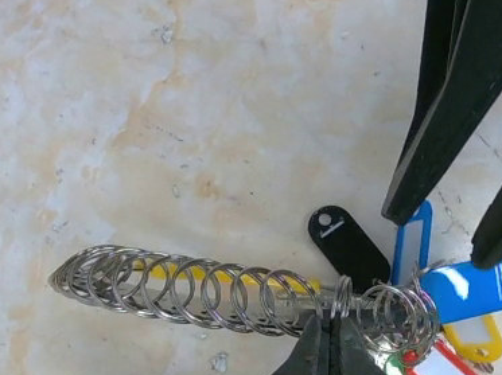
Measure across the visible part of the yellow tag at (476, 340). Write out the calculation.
Real size: about 2.3 cm
Edge pixels: (452, 346), (500, 336)
Apparent size = sqrt((500 - 452)^2 + (346 - 336)^2) = 49 px
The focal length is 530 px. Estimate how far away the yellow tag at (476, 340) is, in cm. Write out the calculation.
Distance = focal length * real size / apparent size = 530 * 2.3 / 49 = 24.9 cm
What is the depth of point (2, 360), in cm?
23.5
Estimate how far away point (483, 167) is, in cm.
26.1
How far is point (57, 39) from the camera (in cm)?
26.9
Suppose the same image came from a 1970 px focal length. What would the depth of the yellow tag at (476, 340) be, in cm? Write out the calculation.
Distance = focal length * real size / apparent size = 1970 * 2.3 / 49 = 92.5 cm
